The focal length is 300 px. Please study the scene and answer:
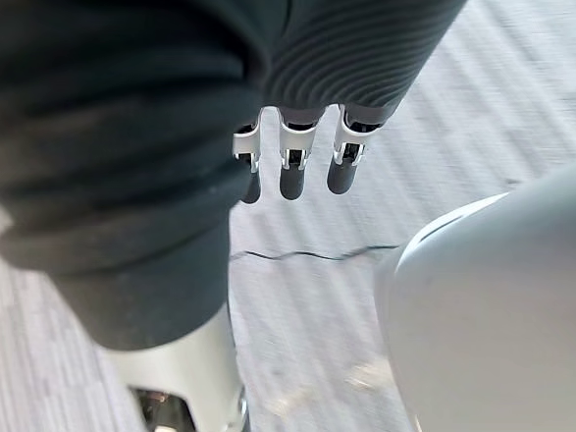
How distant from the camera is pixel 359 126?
0.14 metres

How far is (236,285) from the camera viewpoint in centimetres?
68.9

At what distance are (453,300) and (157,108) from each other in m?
0.19

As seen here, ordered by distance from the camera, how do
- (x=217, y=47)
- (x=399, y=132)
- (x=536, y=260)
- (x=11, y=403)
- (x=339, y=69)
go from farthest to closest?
1. (x=11, y=403)
2. (x=399, y=132)
3. (x=536, y=260)
4. (x=339, y=69)
5. (x=217, y=47)

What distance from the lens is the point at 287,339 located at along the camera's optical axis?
62.4 centimetres

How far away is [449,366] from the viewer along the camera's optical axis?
18.0cm

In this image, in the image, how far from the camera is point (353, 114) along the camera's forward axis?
12.0 cm

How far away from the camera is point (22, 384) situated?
100.9 centimetres

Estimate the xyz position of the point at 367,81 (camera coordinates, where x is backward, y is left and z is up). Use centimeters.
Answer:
(-7.8, -2.0, 3.4)

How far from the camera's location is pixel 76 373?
89.6 centimetres

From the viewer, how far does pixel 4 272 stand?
1094 mm

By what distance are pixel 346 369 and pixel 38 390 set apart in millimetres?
1097

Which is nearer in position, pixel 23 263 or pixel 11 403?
pixel 23 263

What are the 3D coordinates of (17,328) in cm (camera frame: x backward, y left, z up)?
(-103.6, 100.0, -41.5)

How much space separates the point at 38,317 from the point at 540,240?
1339 millimetres

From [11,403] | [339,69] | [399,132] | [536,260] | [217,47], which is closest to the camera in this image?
[217,47]

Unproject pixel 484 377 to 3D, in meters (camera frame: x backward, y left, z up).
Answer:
(-0.166, -0.107, -0.088)

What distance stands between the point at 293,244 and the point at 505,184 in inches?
14.86

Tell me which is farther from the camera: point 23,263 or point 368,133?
point 368,133

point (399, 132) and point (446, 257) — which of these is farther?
point (399, 132)

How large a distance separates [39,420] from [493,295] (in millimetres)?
1416

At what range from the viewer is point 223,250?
57mm

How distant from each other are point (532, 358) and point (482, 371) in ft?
0.09
